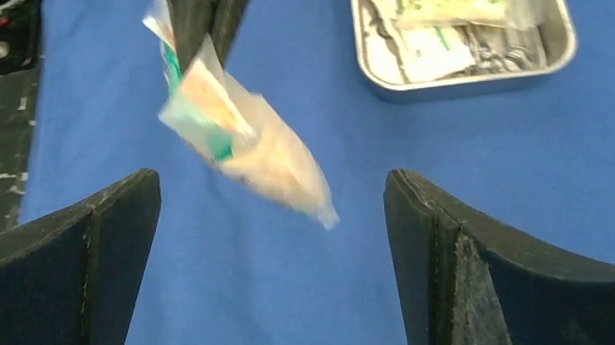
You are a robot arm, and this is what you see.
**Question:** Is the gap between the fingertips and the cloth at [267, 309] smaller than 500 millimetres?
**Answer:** yes

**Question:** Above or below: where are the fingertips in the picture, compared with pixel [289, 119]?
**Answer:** below

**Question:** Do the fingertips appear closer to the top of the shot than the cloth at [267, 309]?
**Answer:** yes

